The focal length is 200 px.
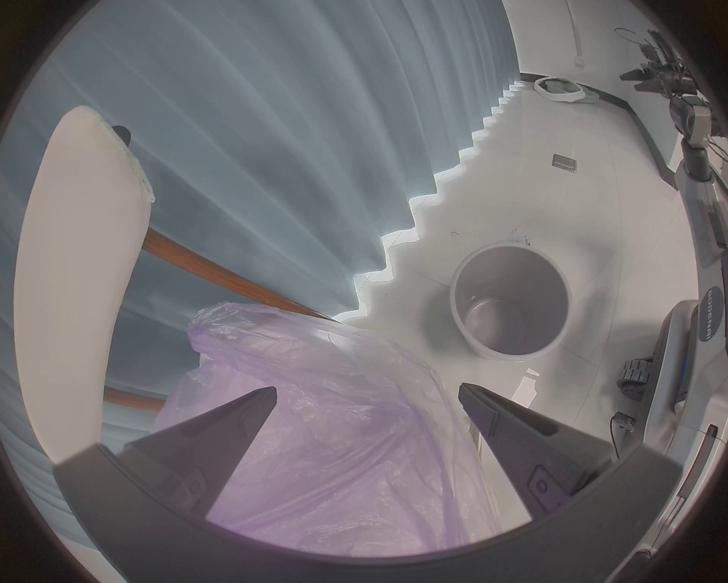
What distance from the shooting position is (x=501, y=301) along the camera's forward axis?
0.53 meters

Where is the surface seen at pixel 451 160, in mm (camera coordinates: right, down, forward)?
(457, -692, 862)

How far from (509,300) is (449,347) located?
0.794 feet

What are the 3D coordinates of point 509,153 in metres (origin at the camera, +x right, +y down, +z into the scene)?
(0.780, -0.742, 0.763)

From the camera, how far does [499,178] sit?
0.75m

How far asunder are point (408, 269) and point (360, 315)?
0.950 feet

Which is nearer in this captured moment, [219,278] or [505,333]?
[219,278]

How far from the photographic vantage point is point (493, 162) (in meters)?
0.80

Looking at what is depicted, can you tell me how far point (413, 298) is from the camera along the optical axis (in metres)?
0.76

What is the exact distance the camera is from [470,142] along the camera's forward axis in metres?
0.89

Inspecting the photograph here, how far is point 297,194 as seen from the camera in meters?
0.49

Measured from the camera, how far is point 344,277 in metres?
0.84

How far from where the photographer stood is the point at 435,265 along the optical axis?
0.76 meters

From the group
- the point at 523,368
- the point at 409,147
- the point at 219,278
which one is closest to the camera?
the point at 219,278

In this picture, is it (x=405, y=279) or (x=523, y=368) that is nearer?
(x=523, y=368)

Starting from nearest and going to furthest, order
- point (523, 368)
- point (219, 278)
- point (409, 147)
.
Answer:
1. point (219, 278)
2. point (523, 368)
3. point (409, 147)

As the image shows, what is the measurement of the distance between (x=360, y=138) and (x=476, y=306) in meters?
0.62

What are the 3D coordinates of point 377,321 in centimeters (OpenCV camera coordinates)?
(5.5, 12.0, 80.3)

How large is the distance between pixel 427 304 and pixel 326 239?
0.44 meters

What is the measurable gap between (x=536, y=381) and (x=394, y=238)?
80.8 centimetres

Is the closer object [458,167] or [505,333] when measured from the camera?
[505,333]

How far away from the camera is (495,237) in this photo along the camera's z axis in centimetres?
66.4

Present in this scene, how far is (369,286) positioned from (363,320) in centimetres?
16.2
